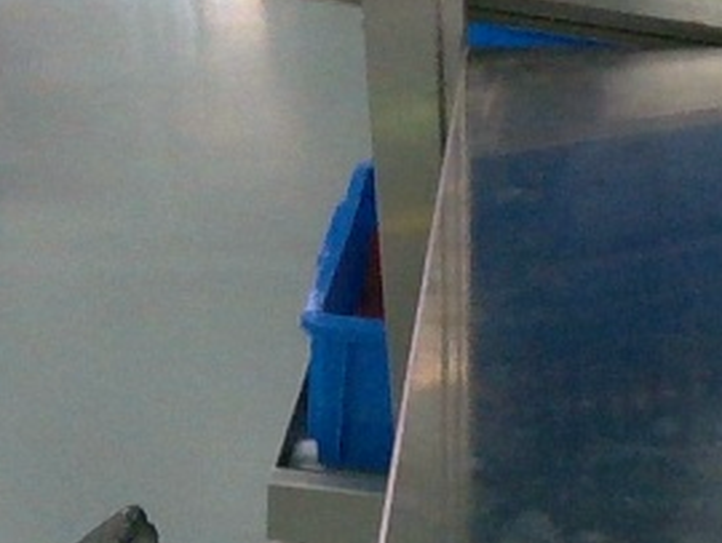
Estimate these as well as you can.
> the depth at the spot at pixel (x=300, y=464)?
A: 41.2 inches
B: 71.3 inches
A
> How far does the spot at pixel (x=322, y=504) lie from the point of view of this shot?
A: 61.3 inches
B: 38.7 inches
B
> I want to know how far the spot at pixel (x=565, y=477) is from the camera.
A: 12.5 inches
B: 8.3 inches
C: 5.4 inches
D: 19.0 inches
A
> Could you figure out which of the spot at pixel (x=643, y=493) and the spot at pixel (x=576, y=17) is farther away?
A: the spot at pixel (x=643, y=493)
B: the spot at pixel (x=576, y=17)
B
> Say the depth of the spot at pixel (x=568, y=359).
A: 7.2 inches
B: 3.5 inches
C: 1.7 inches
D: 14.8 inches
D
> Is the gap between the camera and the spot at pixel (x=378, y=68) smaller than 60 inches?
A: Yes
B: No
A
